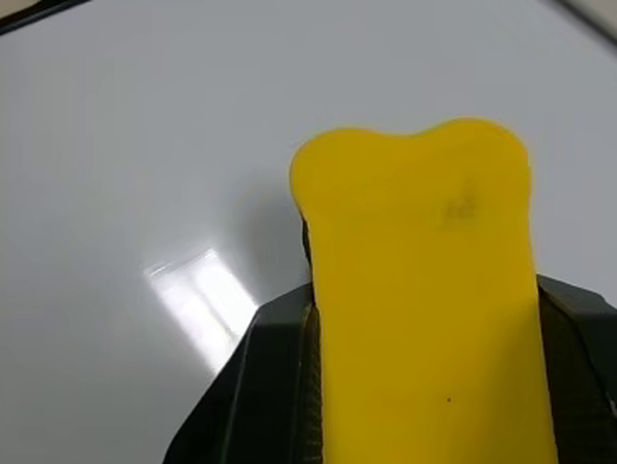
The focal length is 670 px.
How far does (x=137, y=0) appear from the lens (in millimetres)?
146

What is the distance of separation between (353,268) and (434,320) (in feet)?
0.04

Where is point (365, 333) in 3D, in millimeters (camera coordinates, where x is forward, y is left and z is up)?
(87, -8, -13)

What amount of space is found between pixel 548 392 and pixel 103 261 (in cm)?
7.8

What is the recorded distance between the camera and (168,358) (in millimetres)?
112

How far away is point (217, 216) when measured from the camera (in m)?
0.12

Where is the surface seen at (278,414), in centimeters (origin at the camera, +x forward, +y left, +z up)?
(6.6, 0.3, -1.8)

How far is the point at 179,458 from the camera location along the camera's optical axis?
6.5 centimetres

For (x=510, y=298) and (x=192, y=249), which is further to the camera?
(x=192, y=249)

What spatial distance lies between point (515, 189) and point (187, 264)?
58 millimetres

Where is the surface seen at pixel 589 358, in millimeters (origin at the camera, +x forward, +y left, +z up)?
(69, -30, -14)

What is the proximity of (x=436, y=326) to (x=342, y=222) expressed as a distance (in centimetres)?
2.0

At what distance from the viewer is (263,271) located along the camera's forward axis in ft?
0.39

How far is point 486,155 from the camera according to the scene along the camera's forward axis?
98 mm

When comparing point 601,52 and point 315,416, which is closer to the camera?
point 315,416

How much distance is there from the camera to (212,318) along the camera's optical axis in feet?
0.38

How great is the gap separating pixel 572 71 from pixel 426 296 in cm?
7.7

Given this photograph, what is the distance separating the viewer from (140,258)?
0.395 feet

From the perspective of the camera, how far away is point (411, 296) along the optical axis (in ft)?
0.29

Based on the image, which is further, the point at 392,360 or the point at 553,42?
the point at 553,42
